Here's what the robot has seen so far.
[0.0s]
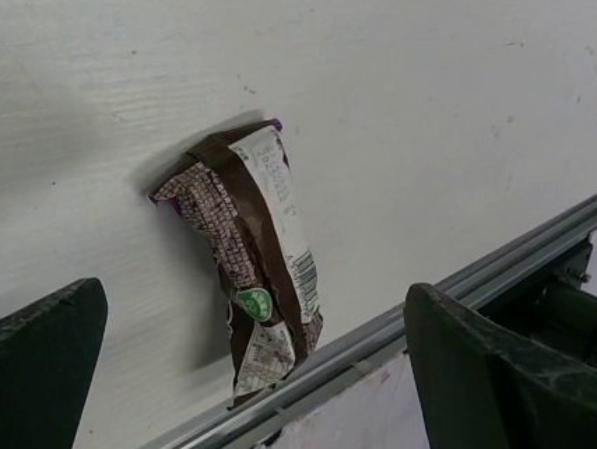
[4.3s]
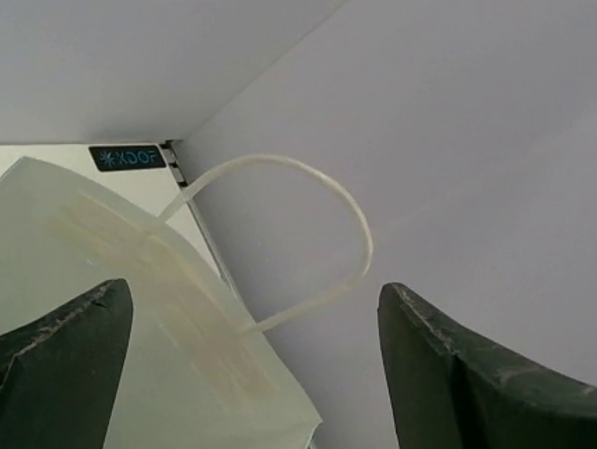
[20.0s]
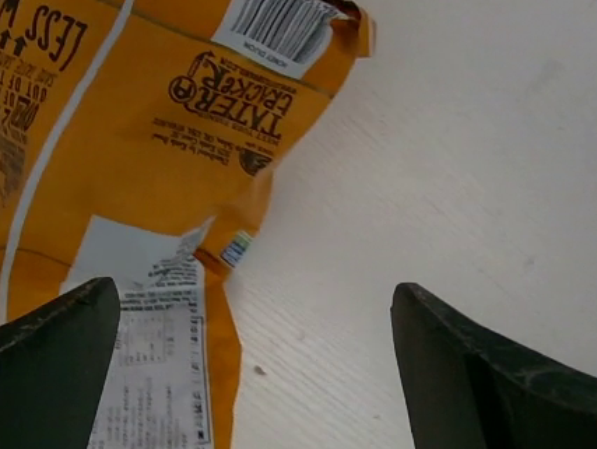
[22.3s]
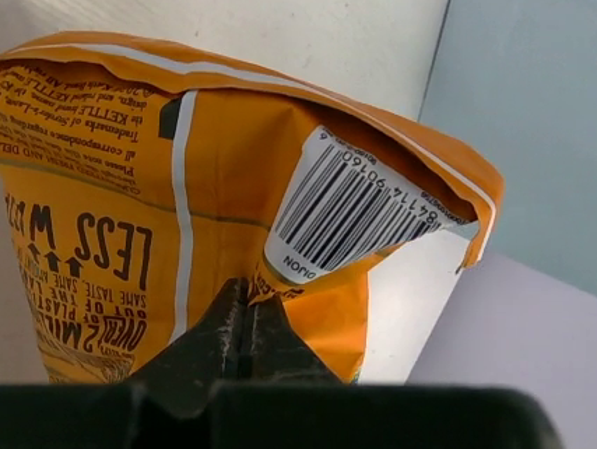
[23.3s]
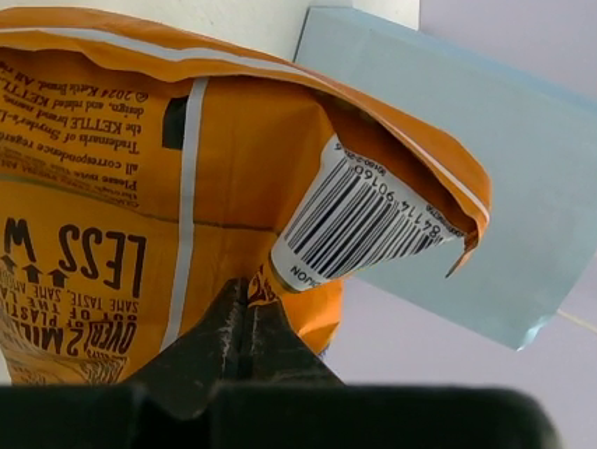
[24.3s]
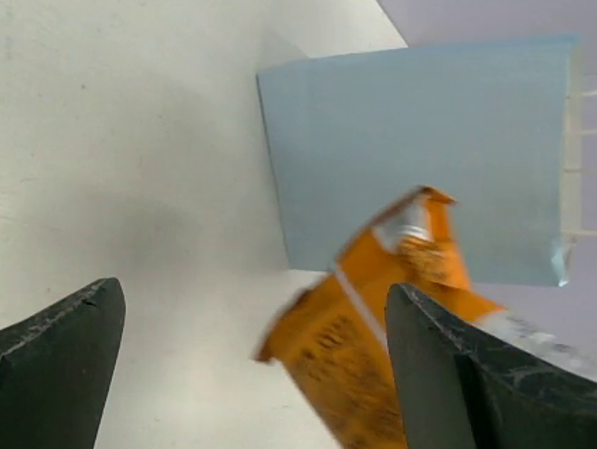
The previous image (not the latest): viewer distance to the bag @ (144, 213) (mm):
136
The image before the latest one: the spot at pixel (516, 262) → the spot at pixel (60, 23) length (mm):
378
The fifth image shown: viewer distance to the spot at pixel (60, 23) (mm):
136
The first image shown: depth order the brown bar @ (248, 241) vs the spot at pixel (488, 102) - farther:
spot at pixel (488, 102)
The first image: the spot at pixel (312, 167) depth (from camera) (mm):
257
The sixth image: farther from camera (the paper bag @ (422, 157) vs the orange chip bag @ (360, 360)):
paper bag
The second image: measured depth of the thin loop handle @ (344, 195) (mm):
633
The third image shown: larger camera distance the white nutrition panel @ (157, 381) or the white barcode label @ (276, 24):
white nutrition panel
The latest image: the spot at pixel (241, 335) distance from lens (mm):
527
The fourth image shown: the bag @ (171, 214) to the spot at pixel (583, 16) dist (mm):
344
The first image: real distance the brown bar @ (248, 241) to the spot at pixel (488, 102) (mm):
210
